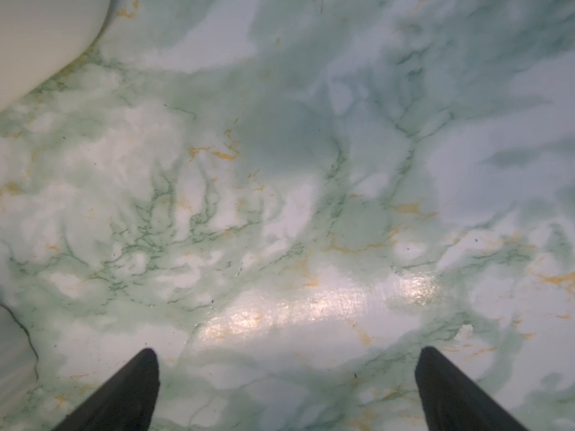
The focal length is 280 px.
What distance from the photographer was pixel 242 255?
156mm

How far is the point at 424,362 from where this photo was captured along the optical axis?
89mm

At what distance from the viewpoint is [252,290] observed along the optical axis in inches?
6.32

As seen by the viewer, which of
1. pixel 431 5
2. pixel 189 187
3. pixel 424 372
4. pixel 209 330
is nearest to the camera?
pixel 424 372

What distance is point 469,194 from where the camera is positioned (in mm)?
133

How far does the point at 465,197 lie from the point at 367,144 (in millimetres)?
51

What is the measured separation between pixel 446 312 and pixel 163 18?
19.9cm

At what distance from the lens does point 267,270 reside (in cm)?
15.6

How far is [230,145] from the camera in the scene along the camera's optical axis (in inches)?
5.59

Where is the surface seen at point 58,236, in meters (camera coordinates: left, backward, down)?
(0.144, -0.170, 0.012)

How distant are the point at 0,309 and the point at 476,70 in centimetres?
31.4

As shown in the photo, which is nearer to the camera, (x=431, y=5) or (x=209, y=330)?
(x=431, y=5)

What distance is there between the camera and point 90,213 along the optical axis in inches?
6.42

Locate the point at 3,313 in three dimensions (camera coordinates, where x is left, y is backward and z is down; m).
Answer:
(0.198, -0.189, 0.063)

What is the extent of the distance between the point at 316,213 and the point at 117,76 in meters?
0.125

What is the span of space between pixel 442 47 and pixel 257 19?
0.083 m

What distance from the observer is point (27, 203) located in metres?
0.167

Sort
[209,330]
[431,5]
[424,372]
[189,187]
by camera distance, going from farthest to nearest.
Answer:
1. [209,330]
2. [189,187]
3. [431,5]
4. [424,372]

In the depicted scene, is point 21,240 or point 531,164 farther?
point 21,240

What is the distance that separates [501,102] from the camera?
0.400 ft

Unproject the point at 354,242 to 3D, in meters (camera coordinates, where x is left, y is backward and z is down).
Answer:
(-0.035, -0.146, 0.013)

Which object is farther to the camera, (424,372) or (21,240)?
(21,240)
